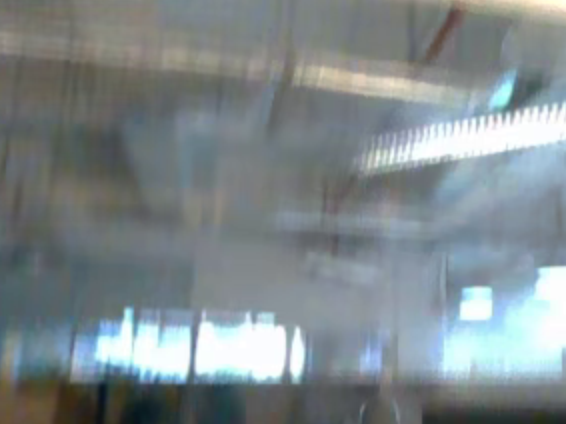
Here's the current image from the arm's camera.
How far away does the spot at 233,85 sit from the point where this was shot? Use mm. Digits only. Answer: 1036
Estimate the camera's range to the spot at 131,75. Use mm. Digits only. Answer: 1034
Report the depth value at the spot at 163,53. Use mm. Digits only. Answer: 1031
If I drew a straight line from the spot at 37,7 to the spot at 439,91, how long would it be? Use mm. Digits only. Answer: 615
